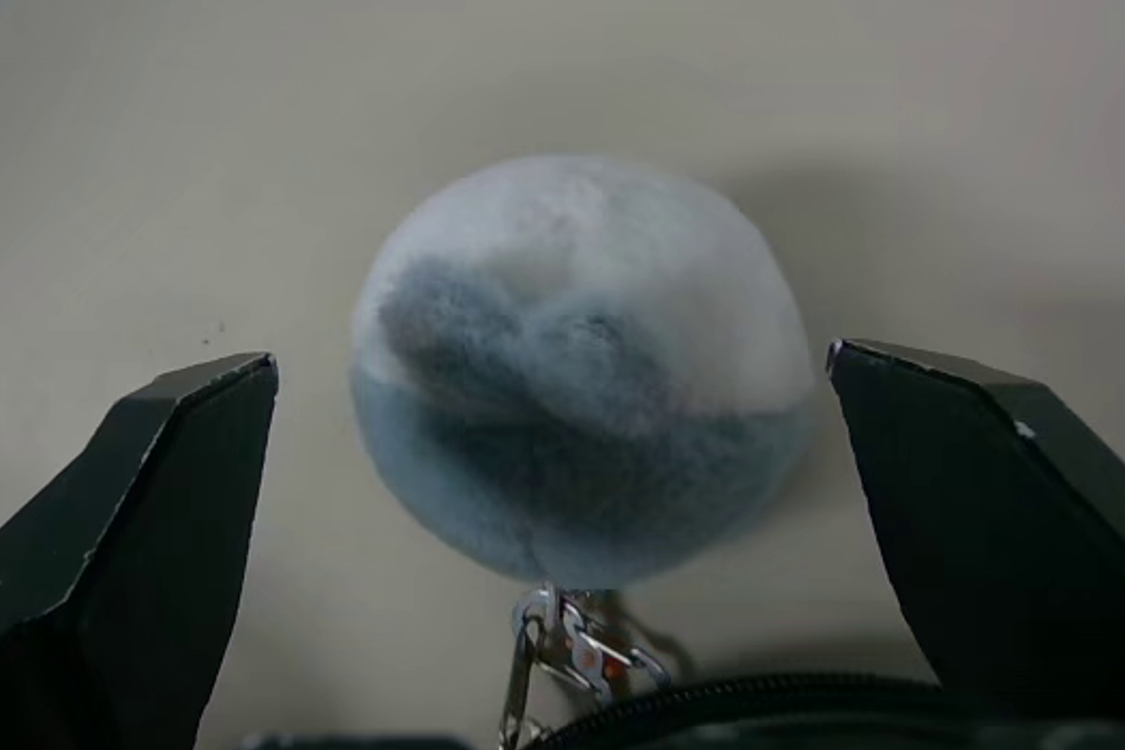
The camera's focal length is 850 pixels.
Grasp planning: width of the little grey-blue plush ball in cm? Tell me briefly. Around 6.2 cm, I'd say.
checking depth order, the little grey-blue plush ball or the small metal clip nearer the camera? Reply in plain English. The little grey-blue plush ball, by the look of it.
